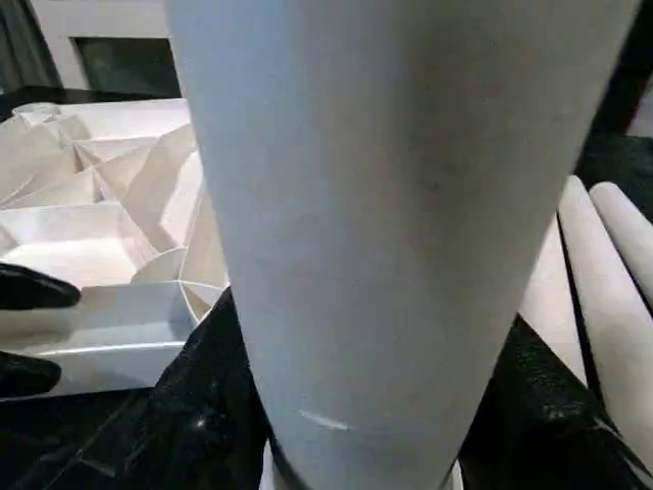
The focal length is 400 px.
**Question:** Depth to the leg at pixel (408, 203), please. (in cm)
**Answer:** 4

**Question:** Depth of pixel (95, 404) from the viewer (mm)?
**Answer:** 206

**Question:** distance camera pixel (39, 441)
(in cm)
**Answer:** 19

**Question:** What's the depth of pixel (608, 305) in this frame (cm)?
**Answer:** 23

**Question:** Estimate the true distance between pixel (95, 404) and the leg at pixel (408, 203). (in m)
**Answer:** 0.23

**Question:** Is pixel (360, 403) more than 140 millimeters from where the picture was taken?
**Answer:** Nope

